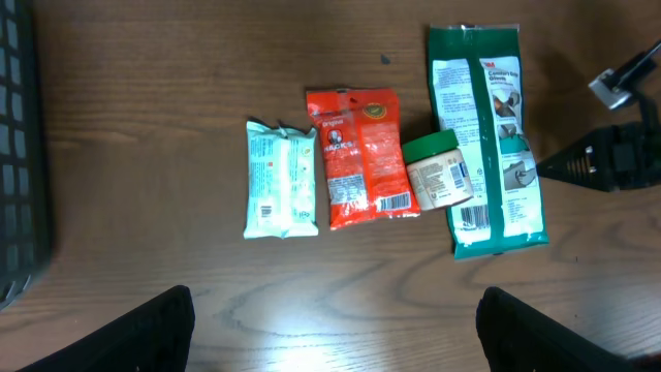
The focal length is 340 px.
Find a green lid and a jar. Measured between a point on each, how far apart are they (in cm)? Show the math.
Green lid: at (439, 143), depth: about 37.4 cm
Jar: at (439, 179), depth: about 37.3 cm
Gap in the image plane: about 4.0 cm
Depth gap = 37.4 - 37.3 = 0.1 cm
Total distance = sqrt(gap in the image plane^2 + depth gap^2) = sqrt(4.0^2 + 0.1^2) = 4.0 cm
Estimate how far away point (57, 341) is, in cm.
36.0
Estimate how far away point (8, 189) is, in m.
0.293
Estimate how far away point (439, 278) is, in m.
0.433
